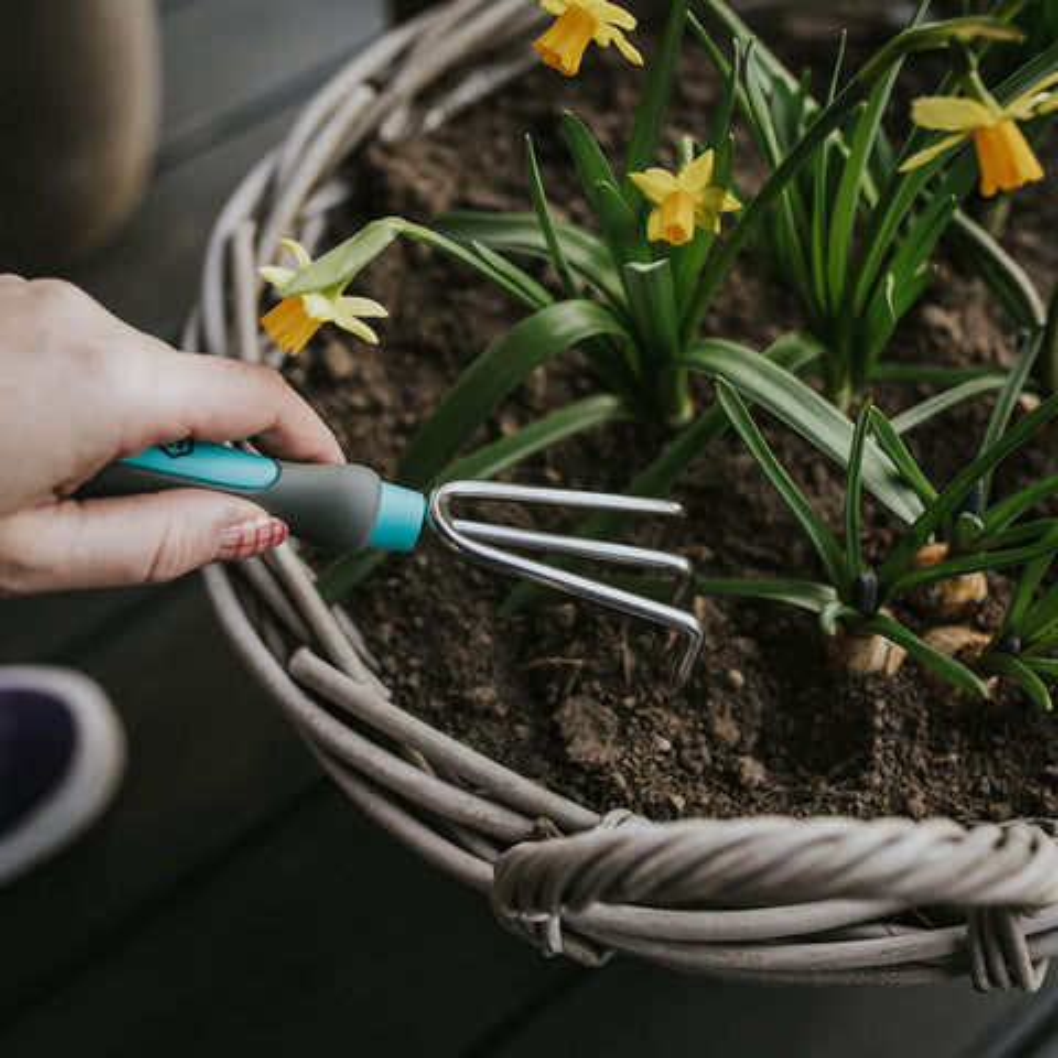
The image puts the curved tine at (565, 580) at a depth of 593 mm.
